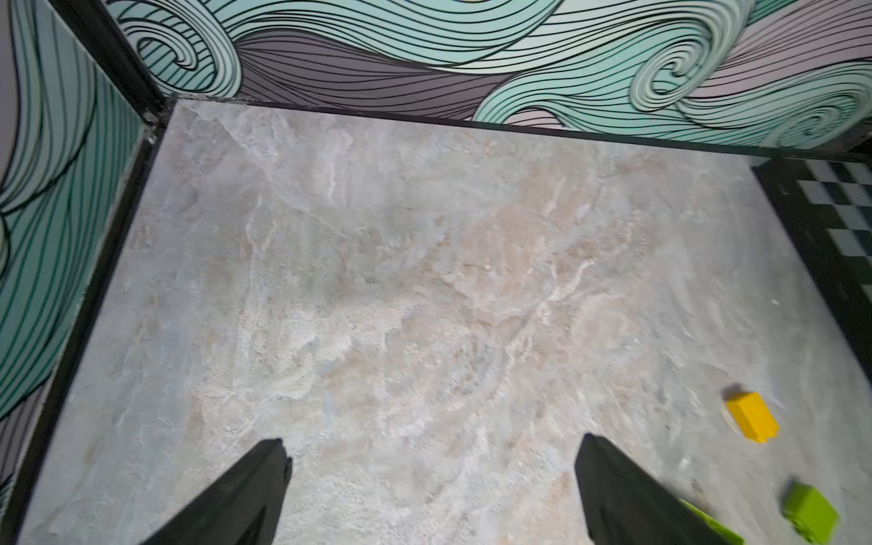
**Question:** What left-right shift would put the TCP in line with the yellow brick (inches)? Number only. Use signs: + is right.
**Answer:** 13.9

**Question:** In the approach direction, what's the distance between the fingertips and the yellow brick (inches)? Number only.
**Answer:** 6.9

